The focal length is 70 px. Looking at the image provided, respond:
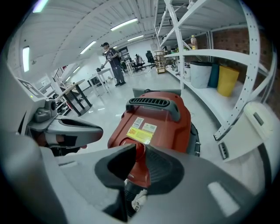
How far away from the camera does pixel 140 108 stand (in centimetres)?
19.2

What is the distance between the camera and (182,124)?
0.420 ft

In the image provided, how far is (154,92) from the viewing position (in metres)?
0.229

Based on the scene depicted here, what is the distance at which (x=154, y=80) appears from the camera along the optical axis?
5.751 ft

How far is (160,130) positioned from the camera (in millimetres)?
129

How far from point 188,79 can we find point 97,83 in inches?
250.27

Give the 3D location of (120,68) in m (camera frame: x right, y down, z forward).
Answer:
(-0.767, -1.603, 2.106)

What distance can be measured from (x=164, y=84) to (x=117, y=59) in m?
1.930

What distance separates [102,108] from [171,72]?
191.8 cm

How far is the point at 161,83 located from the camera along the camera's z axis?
143.0 cm

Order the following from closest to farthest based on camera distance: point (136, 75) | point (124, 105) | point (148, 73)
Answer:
point (124, 105)
point (148, 73)
point (136, 75)

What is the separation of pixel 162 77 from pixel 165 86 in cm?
71.2

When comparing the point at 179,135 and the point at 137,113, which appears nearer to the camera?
the point at 179,135

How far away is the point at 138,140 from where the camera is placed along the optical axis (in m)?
0.129

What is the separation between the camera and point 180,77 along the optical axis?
951 millimetres

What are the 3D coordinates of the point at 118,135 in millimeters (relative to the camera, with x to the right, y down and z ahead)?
(-54, 58, 150)

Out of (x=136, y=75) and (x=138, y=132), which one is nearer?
(x=138, y=132)

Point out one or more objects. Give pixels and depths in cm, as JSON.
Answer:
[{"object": "vacuum cleaner", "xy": [153, 124], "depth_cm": 14.4}]
